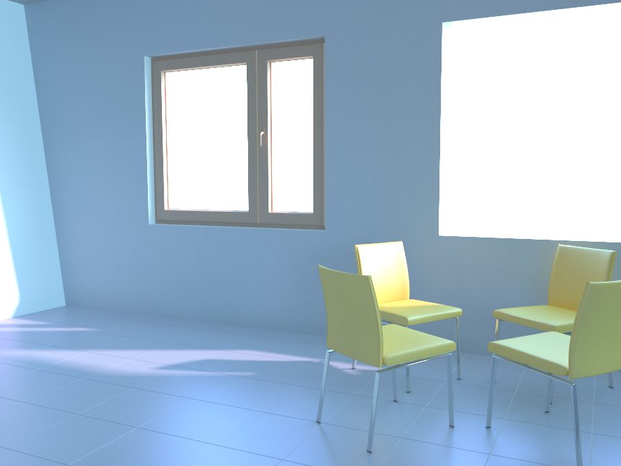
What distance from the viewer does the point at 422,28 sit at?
3739 mm

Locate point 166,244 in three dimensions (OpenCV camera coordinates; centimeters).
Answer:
(-109, 9, 469)

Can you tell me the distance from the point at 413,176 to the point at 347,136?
0.50 meters

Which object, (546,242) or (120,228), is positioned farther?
(120,228)

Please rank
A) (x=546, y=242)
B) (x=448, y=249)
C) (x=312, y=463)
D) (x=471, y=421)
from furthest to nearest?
1. (x=448, y=249)
2. (x=546, y=242)
3. (x=471, y=421)
4. (x=312, y=463)

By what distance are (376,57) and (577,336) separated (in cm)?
224

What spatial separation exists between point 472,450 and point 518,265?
1.45m

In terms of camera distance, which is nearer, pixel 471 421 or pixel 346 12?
pixel 471 421

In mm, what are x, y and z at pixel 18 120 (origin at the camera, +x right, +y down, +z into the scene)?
(-2346, -901, 4954)

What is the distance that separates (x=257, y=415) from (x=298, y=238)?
5.30 ft

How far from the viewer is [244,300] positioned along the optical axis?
14.6 feet

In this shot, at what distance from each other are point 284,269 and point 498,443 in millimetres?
2086

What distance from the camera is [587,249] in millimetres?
3276

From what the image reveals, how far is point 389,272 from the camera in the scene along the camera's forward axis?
3520 millimetres

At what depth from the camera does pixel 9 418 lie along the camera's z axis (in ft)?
9.08

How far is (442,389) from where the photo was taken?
3158 mm

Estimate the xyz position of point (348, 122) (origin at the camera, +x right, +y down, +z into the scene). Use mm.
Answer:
(244, -709, 3989)

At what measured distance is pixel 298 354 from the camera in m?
3.77

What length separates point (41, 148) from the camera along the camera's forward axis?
5.13 metres

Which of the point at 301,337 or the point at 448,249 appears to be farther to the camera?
the point at 301,337

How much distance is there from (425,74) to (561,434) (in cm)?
216

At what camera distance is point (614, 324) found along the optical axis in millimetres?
2341

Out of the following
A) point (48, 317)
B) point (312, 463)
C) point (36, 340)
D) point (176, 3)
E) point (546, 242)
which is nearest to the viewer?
point (312, 463)
